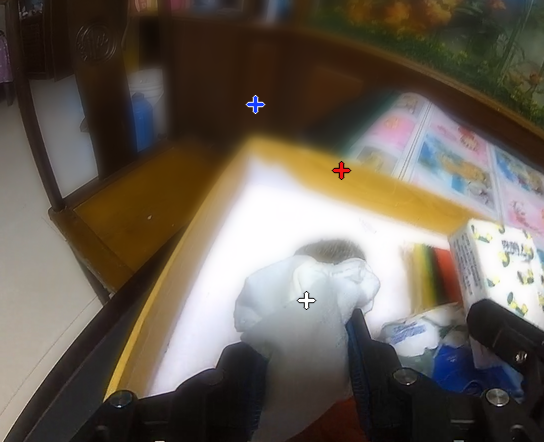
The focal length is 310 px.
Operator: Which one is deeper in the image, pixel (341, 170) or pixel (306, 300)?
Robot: Pixel (341, 170)
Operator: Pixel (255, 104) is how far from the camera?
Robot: Approx. 145.9 cm
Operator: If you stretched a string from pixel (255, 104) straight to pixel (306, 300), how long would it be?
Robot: Approx. 149.6 cm
